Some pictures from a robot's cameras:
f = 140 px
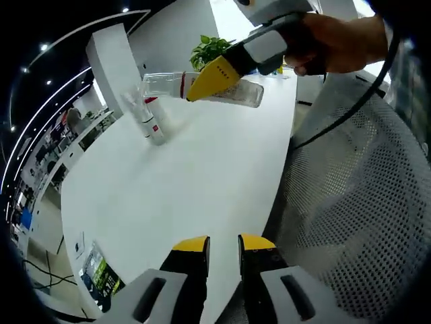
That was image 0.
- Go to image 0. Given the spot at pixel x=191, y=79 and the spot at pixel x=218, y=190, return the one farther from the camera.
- In terms of distance to the camera, between the spot at pixel x=191, y=79 and the spot at pixel x=218, y=190 the larger belongs to the spot at pixel x=218, y=190.
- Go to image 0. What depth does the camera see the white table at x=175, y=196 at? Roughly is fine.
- The camera depth at the white table at x=175, y=196 is 239 mm.
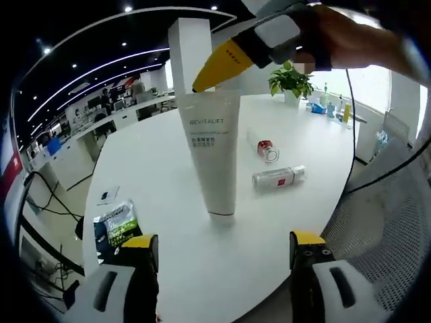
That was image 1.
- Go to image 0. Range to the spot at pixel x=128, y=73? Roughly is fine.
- Along the camera's viewing axis, the spot at pixel x=128, y=73 is 1751 mm out.
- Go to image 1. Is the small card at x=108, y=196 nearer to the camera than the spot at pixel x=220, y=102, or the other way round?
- From the camera's viewpoint, the closer of the spot at pixel x=220, y=102 and the small card at x=108, y=196 is the spot at pixel x=220, y=102.
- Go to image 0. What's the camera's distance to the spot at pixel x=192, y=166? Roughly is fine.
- In camera coordinates, the spot at pixel x=192, y=166 has a depth of 281 mm.
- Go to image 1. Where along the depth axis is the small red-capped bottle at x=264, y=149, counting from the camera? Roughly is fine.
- The distance between the lens and the small red-capped bottle at x=264, y=149 is 337 mm.
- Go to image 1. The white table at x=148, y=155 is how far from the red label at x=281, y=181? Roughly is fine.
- Measured in 3D, the distance from the red label at x=281, y=181 to the white table at x=148, y=155 is 401 mm.
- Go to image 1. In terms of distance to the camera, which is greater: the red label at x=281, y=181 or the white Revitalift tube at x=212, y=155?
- Comparing the white Revitalift tube at x=212, y=155 and the red label at x=281, y=181, the more distant object is the red label.
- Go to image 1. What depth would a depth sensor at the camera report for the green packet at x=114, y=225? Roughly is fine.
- The green packet at x=114, y=225 sits 205 mm from the camera.
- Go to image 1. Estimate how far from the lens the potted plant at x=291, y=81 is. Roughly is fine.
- Along the camera's viewing axis, the potted plant at x=291, y=81 is 823 mm out.
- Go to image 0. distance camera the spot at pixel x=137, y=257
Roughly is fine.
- The camera depth at the spot at pixel x=137, y=257 is 169 mm.
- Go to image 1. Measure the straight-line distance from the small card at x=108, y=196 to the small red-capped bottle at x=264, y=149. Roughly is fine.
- The distance of the small card at x=108, y=196 from the small red-capped bottle at x=264, y=149 is about 421 mm.
